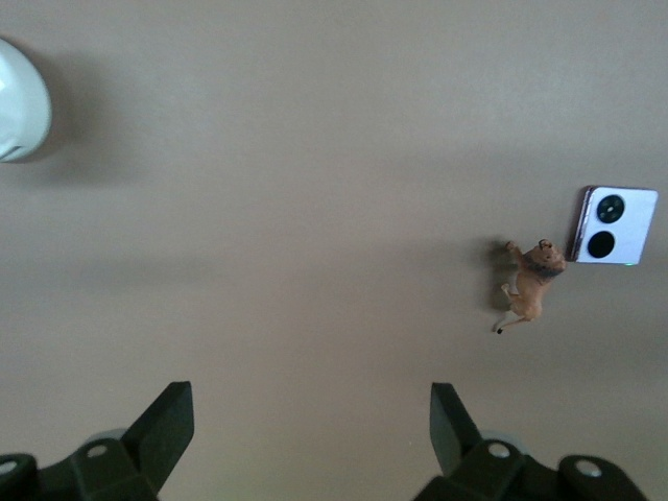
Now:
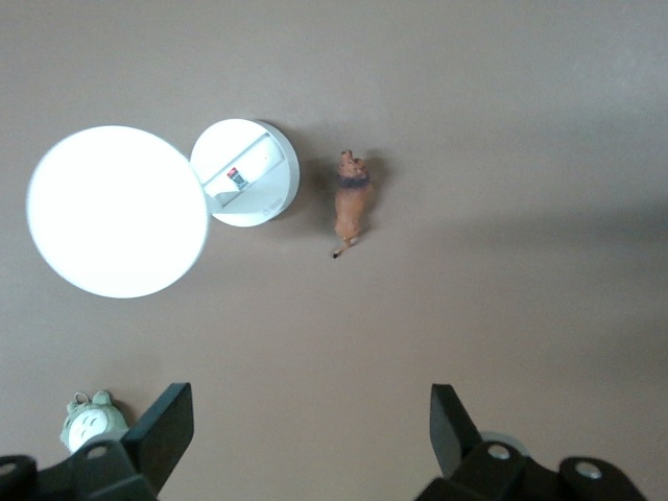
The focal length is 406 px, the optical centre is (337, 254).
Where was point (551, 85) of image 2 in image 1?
[321, 47]
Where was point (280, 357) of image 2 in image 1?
[33, 329]
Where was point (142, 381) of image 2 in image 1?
out of view
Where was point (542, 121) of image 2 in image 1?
[313, 83]
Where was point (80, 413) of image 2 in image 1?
out of view
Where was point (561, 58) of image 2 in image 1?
[330, 21]
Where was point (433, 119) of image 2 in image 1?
[204, 66]
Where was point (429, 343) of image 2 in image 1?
[205, 313]
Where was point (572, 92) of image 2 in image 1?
[341, 57]
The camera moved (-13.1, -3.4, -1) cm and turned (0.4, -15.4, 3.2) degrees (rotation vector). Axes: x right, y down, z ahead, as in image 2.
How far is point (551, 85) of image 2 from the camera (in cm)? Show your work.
In image 1: (321, 47)
Lens distortion: small
With the camera's turn undone = (321, 47) rotated by (-0.4, 15.4, -3.2) degrees = (420, 44)
Shift in x = 420 − 551 = -131 px
Pixels from centre = 420 − 337 = 83 px
Depth = (focal length × move right − pixels from centre × move ahead) / shift = (406 × (-13.1) − 83 × (-1)) / (-131) = (-5318.6 − (-83)) / (-131) = -5235.6 / (-131) = 40.0 cm
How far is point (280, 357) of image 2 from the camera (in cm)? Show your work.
In image 1: (33, 329)
Lens distortion: small
With the camera's turn undone = (33, 329) rotated by (-0.4, 15.4, -3.2) degrees = (181, 333)
Shift in x = 181 − 280 = -99 px
Pixels from centre = 181 − 337 = -156 px
Depth = (focal length × move right − pixels from centre × move ahead) / shift = (406 × (-13.1) − (-156) × (-1)) / (-99) = (-5318.6 − 156) / (-99) = -5474.6 / (-99) = 55.3 cm
